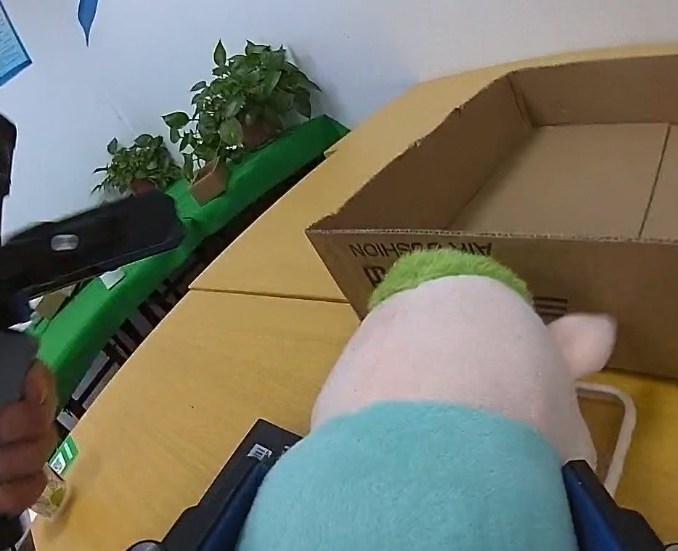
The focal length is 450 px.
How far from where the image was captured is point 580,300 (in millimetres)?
174

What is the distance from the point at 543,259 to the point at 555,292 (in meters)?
0.019

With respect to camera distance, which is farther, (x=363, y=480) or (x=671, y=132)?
(x=671, y=132)

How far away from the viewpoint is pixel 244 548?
0.079 meters

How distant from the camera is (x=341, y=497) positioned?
0.078 m

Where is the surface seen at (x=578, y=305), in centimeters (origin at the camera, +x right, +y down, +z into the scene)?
(10.5, 1.1, 17.6)

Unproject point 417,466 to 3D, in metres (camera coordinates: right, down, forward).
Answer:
(0.015, 0.037, 0.080)

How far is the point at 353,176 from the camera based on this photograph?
60.5 cm

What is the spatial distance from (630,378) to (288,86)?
1.264 meters

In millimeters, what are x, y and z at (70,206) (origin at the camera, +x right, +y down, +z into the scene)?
(-1514, -428, 2149)

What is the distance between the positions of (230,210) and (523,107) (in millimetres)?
873

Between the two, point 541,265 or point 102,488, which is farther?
point 102,488

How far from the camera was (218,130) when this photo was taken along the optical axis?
124.8 centimetres

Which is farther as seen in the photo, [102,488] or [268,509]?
[102,488]

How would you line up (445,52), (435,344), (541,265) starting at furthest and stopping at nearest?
(445,52)
(541,265)
(435,344)

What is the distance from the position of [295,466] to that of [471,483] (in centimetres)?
3.8

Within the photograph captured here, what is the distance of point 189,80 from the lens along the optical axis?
158.5 centimetres

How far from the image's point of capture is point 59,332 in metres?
0.991

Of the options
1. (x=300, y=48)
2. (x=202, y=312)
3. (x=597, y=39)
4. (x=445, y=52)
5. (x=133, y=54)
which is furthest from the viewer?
(x=133, y=54)

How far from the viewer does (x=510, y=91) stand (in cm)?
41.7

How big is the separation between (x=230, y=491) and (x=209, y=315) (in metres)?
0.424

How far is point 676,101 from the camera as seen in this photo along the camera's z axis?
0.305 meters

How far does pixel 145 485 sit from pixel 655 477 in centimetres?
36.0
